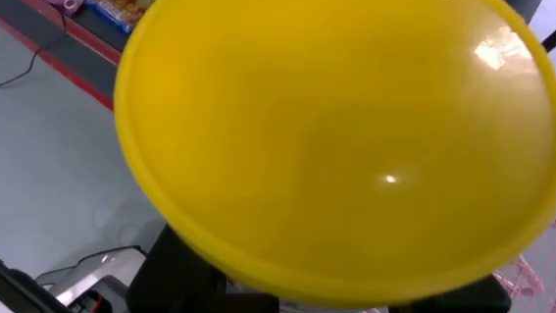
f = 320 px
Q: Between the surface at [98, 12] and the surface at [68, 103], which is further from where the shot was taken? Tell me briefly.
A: I'd go with the surface at [68, 103].
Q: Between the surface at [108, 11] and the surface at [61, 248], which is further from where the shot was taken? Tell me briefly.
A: I'd go with the surface at [61, 248].
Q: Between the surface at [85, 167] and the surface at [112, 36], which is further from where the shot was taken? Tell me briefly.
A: I'd go with the surface at [85, 167].
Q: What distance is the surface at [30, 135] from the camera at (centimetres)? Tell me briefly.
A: The depth is 121.6 cm.
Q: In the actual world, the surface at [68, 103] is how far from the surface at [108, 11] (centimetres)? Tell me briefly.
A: roughly 62.7 cm
